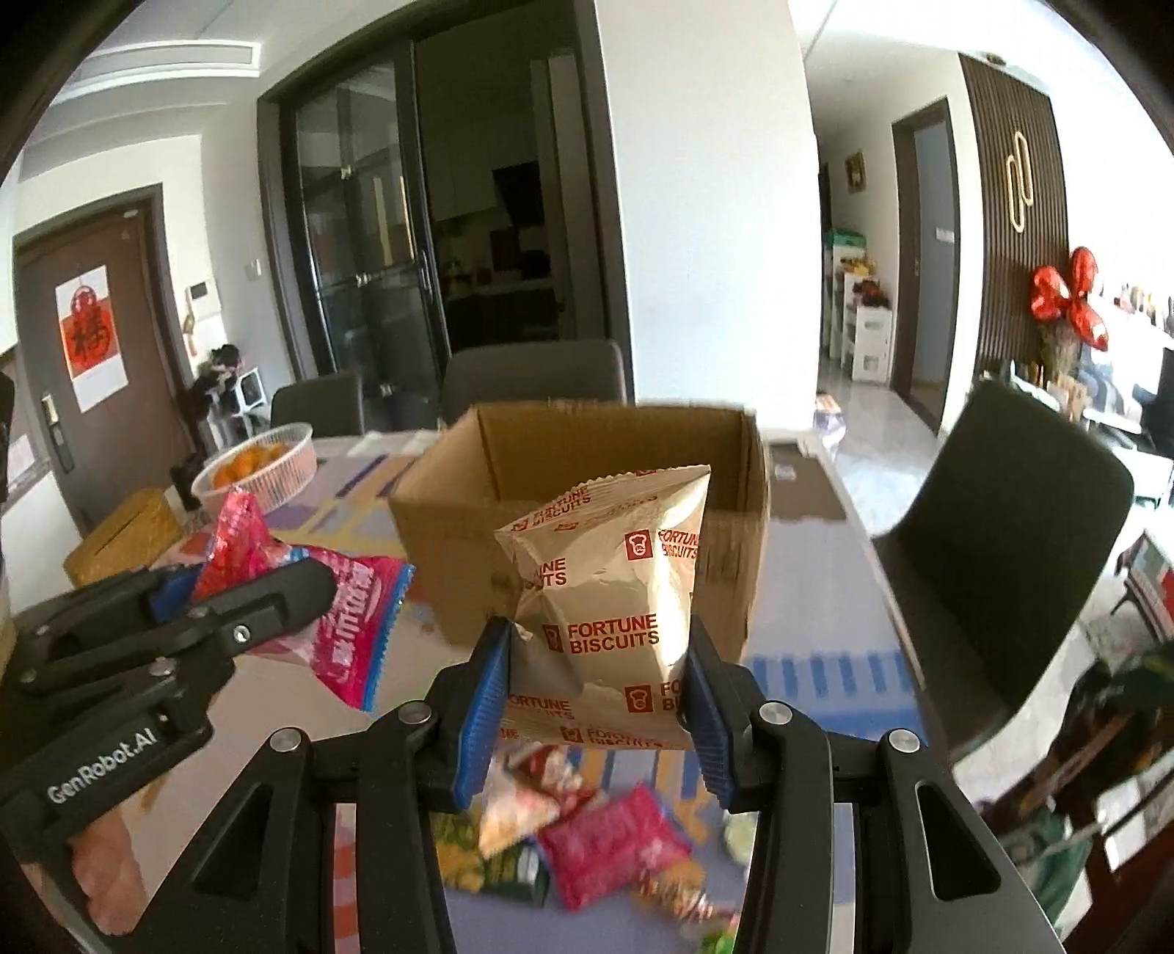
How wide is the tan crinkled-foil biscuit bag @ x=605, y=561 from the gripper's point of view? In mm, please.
About 40 mm
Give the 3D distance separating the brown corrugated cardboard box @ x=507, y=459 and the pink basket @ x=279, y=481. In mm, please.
About 459 mm
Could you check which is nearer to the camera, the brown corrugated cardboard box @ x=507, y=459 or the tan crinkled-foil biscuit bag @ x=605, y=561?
The tan crinkled-foil biscuit bag
